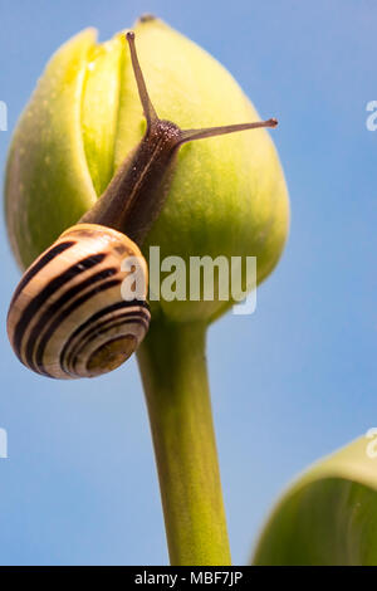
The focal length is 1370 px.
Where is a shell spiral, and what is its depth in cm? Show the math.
Position in the image: (79, 306)
Endpoints: (45, 375), (116, 230)
Size in pixels = √((116 - 45)² + (375 - 230)²) = 161 px
Real size ≈ 2.0 cm
Distance = focal length × real size / size in pixels = 1370 × 2.0 / 161 = 17.0 cm
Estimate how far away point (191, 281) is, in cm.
17.4
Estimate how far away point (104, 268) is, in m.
0.168
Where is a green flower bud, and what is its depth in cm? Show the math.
Position in the image: (113, 127)
Endpoints: (30, 102), (287, 218)
Size in pixels = √((287 - 30)² + (218 - 102)²) = 282 px
Real size ≈ 3.6 cm
Distance = focal length × real size / size in pixels = 1370 × 3.6 / 282 = 17.5 cm
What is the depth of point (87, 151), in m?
0.171
